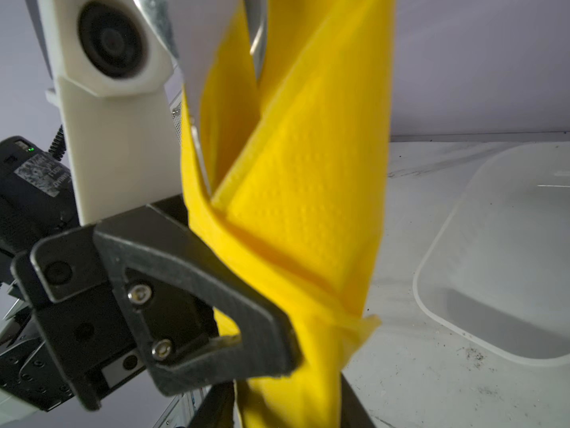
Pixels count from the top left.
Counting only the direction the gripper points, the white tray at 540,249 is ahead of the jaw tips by 21.7 centimetres.
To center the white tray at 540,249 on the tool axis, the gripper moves 32.4 centimetres to the right and 7.6 centimetres down.
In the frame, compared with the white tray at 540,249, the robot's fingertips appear lower.
